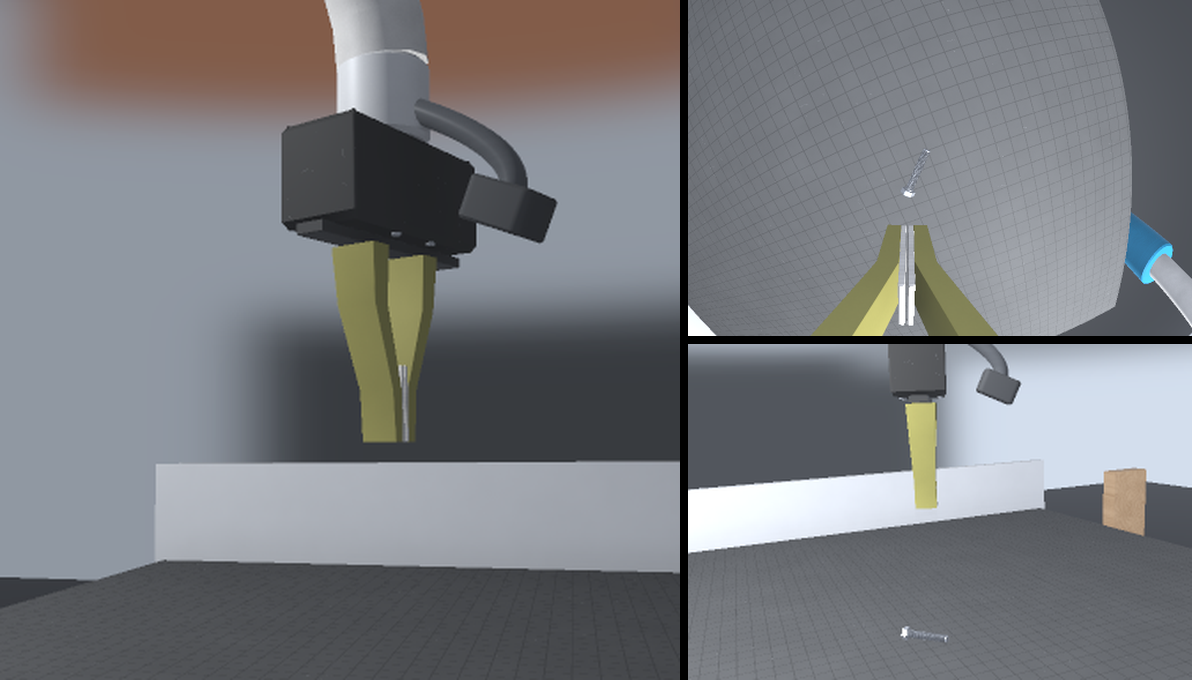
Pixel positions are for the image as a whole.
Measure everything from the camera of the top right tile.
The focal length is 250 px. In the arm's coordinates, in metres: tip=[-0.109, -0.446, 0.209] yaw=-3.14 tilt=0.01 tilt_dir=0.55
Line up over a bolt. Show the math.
Bolt: at (916, 174)
Going straight down, the gripper lands at: (910, 163)
Error right in the picture ≈ 0.006 m
Error up in the picture ≈ -0.009 m
Picture right, in the arm's axes = (cos(yaw), sin(yaw)) = (cos(-3.14), sin(-3.14)) = (-1.000, -0.002)
Picture up, in the arm's axes = (-sin(yaw), cos(yaw)) = (0.002, -1.000)
Move = error right * picture right + error up * picture up = 0.006 * (-1.000, -0.002) + (-0.009) * (0.002, -1.000) = (-0.006, 0.009) m
Target = tip + move = (-0.109, -0.446) + (-0.006, 0.009) = (-0.115, -0.437) m
Distance to move = sqrt((-0.006)^2 + 0.009^2) = 0.011 m
Lined up to begin with (within 0.02 m)? 0.011 < 0.02, so yes
